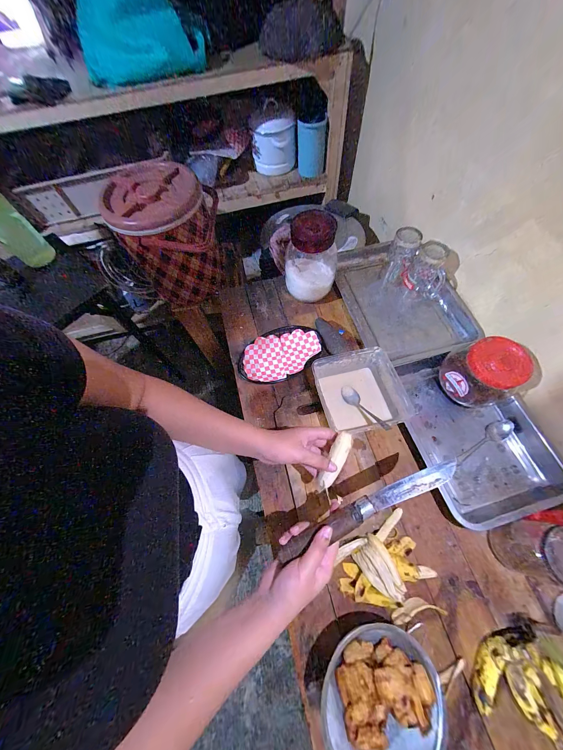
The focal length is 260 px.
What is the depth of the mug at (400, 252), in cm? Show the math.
Edges: (414, 227), (385, 285)
Actual size across the line of sight ~ 17.4 cm
Size in the image = sqrt((414 - 385)**2 + (285 - 227)**2) = 65 px
Depth = focal length * actual size / size in the image = 260 * 17.4 / 65 = 69.6 cm
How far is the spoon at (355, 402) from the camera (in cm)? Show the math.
Edges: (343, 387), (386, 430)
Actual size across the line of sight ~ 13.1 cm
Size in the image = sqrt((386 - 343)**2 + (430 - 387)**2) = 61 px
Depth = focal length * actual size / size in the image = 260 * 13.1 / 61 = 55.8 cm
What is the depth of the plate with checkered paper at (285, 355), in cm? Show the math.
Edges: (238, 371), (321, 341)
Actual size across the line of sight ~ 21.8 cm
Size in the image = sqrt((321 - 238)**2 + (371 - 341)**2) = 88 px
Depth = focal length * actual size / size in the image = 260 * 21.8 / 88 = 64.4 cm
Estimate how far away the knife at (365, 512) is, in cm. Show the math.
Edges: (277, 558), (456, 462)
Actual size across the line of sight ~ 27.4 cm
Size in the image = sqrt((456 - 277)**2 + (558 - 462)**2) = 203 px
Depth = focal length * actual size / size in the image = 260 * 27.4 / 203 = 35.1 cm
